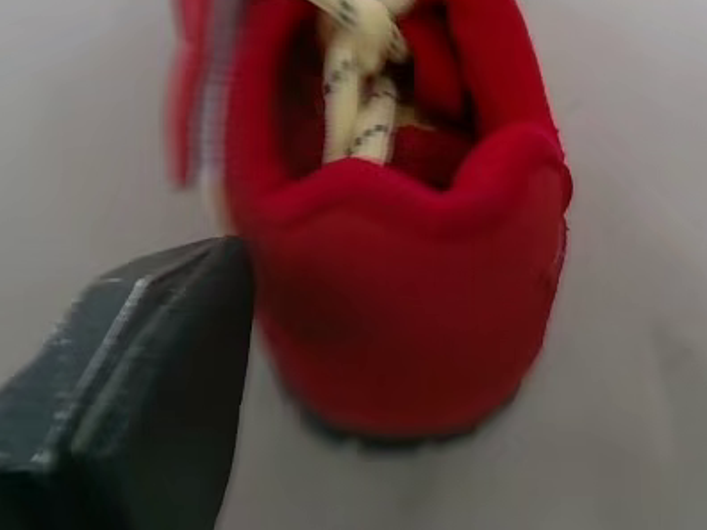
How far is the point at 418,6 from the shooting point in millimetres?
108

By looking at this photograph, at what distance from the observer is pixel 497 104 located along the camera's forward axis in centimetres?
10.7

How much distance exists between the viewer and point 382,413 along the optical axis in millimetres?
104

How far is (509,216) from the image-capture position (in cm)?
9.1

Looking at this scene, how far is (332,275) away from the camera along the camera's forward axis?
0.09 m

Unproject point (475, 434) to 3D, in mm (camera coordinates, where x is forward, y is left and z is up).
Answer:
(110, -19, -26)

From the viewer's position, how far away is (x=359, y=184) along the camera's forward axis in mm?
87

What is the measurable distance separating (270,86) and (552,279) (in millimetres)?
50

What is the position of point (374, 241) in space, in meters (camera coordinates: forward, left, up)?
(0.088, -0.003, 0.003)

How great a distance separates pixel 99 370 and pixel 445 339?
4.7 cm

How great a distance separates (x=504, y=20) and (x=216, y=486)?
7.7 centimetres

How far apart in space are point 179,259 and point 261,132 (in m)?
0.02

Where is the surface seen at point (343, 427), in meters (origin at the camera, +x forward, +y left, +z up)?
(0.111, 0.001, -0.024)

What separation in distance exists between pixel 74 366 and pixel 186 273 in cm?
2.0

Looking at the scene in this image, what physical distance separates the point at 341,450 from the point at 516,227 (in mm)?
44

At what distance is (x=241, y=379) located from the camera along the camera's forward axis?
0.09m

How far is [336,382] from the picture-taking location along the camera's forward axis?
102 millimetres

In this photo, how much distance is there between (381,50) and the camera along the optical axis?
0.10 m
